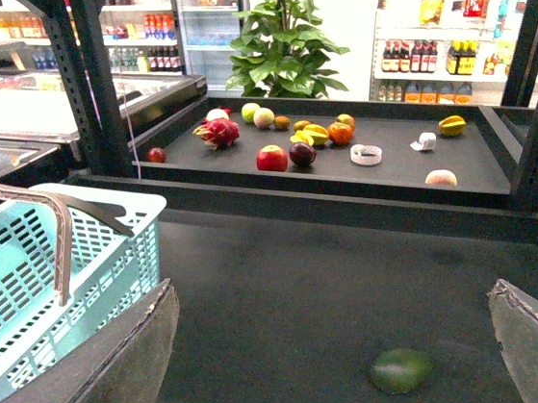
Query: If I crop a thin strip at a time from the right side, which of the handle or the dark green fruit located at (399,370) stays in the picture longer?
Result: the handle
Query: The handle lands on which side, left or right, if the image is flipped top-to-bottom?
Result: left
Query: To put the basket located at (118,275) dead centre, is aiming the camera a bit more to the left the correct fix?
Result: yes
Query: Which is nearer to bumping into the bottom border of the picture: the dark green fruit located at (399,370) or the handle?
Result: the dark green fruit
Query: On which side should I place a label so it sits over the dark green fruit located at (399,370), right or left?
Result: right
